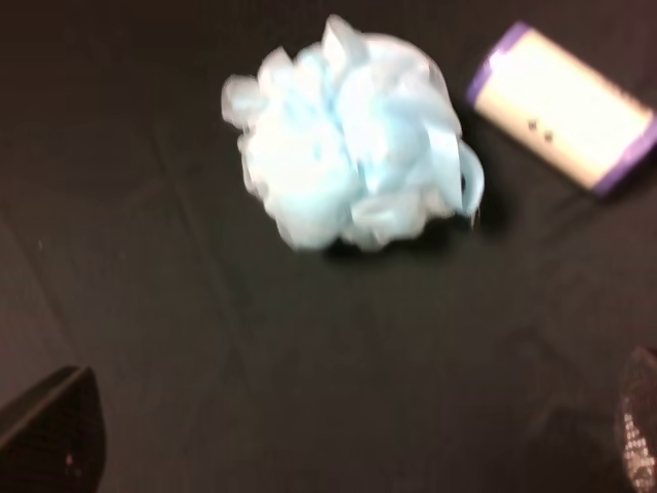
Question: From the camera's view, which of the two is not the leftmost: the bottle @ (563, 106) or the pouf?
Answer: the bottle

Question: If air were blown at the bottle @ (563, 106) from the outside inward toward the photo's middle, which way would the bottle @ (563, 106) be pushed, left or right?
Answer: left

